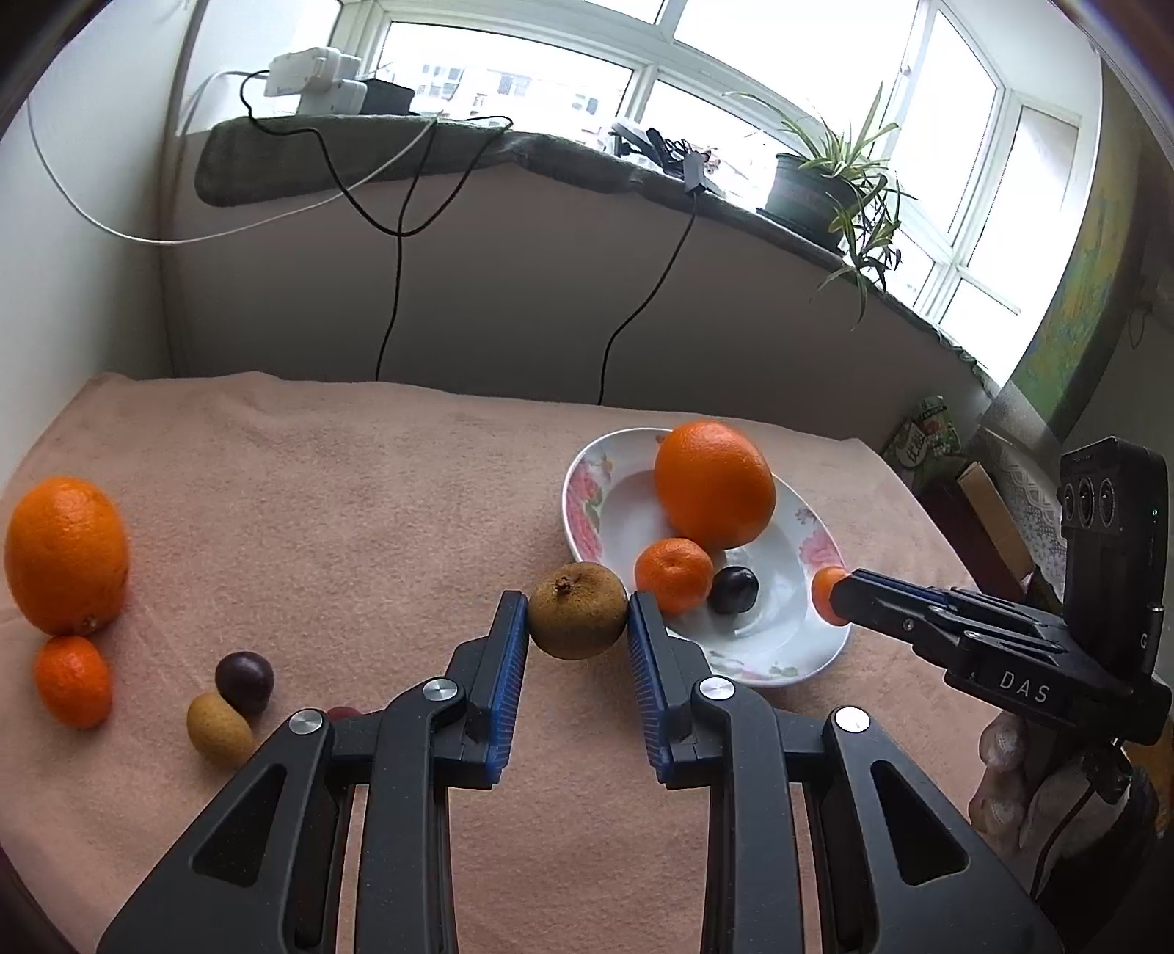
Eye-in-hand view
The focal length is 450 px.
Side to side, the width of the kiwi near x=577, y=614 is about 2.5 centimetres.
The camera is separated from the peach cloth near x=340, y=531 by 19.8 centimetres.
